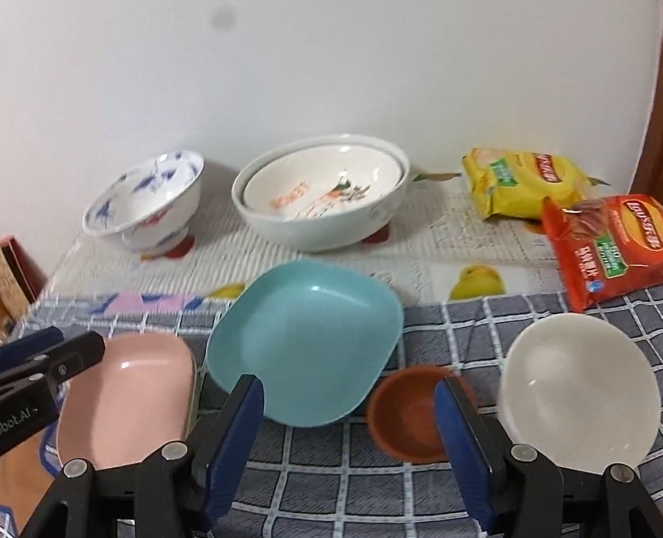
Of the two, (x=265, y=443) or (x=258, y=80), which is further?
(x=258, y=80)

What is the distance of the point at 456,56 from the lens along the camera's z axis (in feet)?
1.230

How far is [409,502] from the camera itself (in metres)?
0.187

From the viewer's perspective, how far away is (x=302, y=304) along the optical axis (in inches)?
12.55

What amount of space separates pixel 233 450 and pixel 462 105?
1.559ft

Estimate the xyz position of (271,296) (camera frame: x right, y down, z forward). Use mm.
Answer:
(-56, 25, 324)

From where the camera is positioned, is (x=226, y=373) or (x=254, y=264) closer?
(x=226, y=373)

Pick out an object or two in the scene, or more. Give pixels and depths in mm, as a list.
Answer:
- small brown bowl [412,421]: 224 mm

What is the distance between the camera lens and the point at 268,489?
0.673 feet

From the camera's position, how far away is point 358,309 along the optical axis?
0.994 ft

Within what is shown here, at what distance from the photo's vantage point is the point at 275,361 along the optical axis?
0.286 metres

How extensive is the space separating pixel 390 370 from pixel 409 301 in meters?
0.072

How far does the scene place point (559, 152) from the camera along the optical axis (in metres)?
0.440

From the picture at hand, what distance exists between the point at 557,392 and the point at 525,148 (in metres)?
0.379

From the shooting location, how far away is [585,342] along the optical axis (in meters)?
0.205

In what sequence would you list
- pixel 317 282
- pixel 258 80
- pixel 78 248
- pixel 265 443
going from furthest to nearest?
pixel 78 248, pixel 258 80, pixel 317 282, pixel 265 443

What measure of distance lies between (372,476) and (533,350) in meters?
0.139

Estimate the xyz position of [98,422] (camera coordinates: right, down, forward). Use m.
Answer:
(-0.217, 0.136, 0.253)
